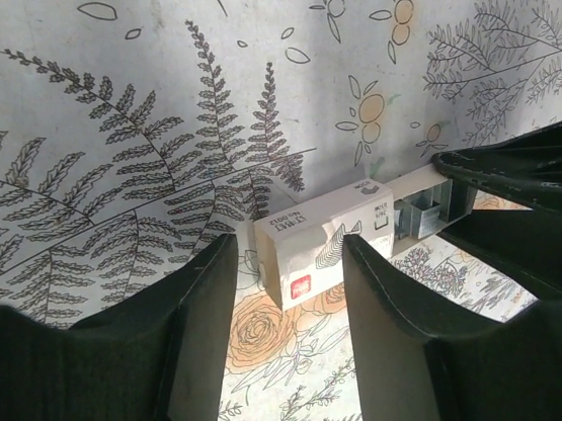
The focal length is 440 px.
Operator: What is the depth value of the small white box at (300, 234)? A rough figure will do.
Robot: approx. 0.14 m
